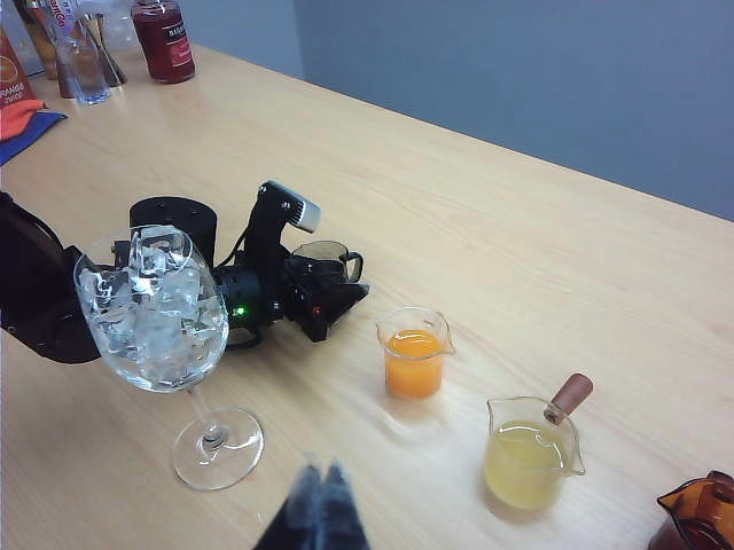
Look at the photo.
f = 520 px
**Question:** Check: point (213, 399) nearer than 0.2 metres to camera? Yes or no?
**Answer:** no

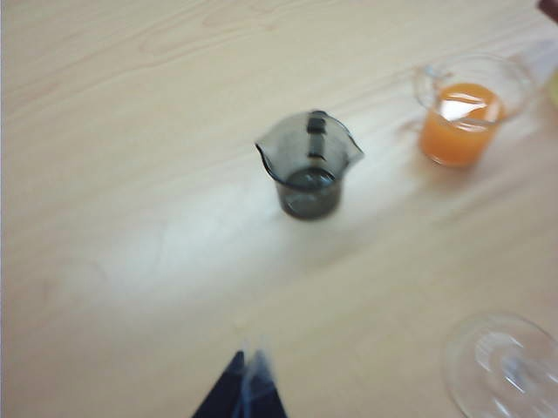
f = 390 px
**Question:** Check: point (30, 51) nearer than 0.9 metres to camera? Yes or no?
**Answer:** yes

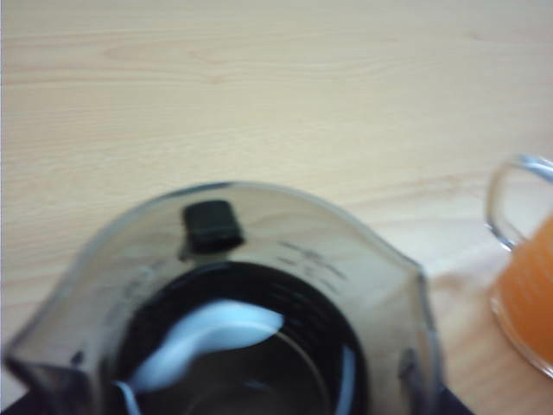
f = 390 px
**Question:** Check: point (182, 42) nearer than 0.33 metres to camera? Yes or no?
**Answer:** yes

